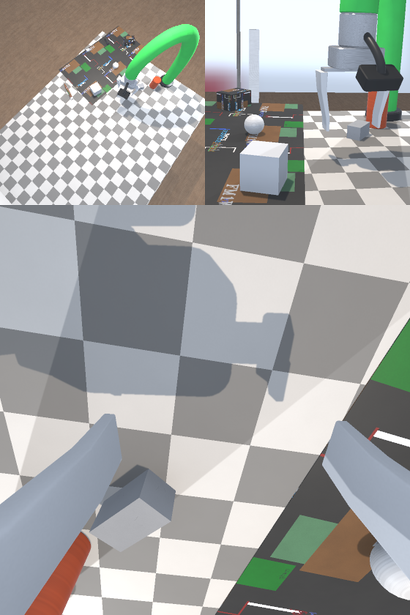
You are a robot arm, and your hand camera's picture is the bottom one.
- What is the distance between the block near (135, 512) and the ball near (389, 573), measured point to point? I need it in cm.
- Roughly 19.4 centimeters in a straight line.
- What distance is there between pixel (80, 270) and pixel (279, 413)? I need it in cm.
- Approximately 13.4 centimeters.
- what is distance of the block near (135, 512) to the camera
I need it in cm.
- The block near (135, 512) sits about 15.7 centimeters away.
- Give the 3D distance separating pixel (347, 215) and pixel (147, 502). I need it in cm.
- Around 18.3 centimeters, point to point.
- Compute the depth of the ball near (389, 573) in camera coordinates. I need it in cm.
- Roughly 18.3 centimeters.
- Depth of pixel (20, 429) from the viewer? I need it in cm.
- It's roughly 16.1 centimeters from the lens.
